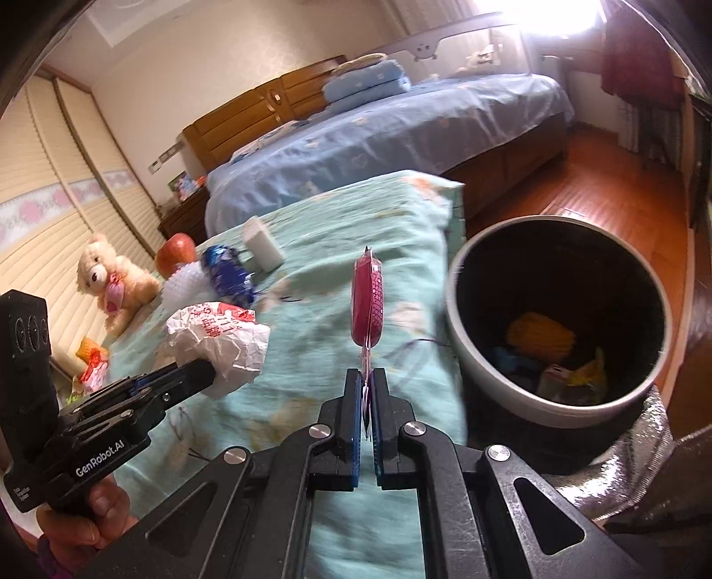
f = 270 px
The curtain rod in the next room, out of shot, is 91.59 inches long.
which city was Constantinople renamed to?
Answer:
Istanbul
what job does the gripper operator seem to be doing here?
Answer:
They seem to be clearing items off the cloth-covered surface, probably putting trash in the bin.
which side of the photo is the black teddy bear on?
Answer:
Left, but it's tan, not black
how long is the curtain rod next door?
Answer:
91.59 inches
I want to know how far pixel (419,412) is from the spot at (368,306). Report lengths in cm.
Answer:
6.6
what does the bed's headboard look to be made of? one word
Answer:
Wood
